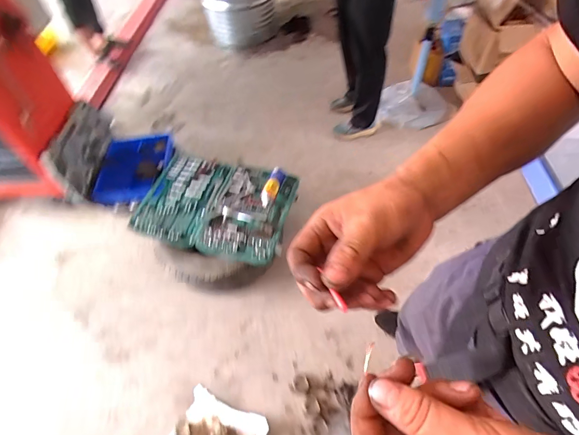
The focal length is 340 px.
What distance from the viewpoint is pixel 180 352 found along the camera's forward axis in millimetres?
1281

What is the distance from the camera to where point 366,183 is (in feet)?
5.569

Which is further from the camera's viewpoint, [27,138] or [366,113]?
[366,113]

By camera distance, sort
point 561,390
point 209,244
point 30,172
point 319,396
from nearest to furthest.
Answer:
point 561,390
point 319,396
point 209,244
point 30,172

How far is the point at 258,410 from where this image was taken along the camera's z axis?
1160mm

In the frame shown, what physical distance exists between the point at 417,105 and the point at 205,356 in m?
1.825

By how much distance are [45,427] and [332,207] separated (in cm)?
149.6

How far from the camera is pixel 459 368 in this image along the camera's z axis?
1.259 ft

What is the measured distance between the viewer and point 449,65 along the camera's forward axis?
2153mm

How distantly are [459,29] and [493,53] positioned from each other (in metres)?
0.617

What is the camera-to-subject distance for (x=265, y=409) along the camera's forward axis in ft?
3.819

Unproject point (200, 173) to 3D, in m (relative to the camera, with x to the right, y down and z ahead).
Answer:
(-0.427, -0.208, 1.597)

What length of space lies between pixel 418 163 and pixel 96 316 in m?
1.476

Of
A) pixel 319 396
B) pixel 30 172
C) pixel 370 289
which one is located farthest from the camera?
pixel 30 172

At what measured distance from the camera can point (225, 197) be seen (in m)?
1.440

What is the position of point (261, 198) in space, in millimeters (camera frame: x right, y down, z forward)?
(-119, -81, 1412)

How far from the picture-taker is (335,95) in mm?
2439

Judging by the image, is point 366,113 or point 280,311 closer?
point 280,311

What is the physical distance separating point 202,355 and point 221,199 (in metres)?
0.636

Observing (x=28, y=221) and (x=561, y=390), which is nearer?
(x=561, y=390)

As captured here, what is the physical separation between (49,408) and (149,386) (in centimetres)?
38.5

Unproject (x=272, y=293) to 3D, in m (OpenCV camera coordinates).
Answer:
(-0.070, 0.314, 1.391)

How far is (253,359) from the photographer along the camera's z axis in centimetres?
128.1
